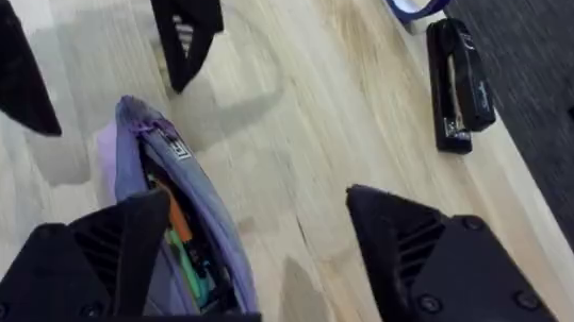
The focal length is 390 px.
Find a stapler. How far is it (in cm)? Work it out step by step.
Pixel: (460, 89)
Edge pixels: (432, 88), (487, 83)
Apparent span = √((487 - 432)² + (88 - 83)²) = 55 px
True span ≈ 6.4 cm
Depth = focal length · true span / apparent span = 390 · 6.4 / 55 = 45.4 cm
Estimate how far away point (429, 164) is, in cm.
46.0
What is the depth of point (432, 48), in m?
0.511
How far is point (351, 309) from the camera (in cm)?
38.3
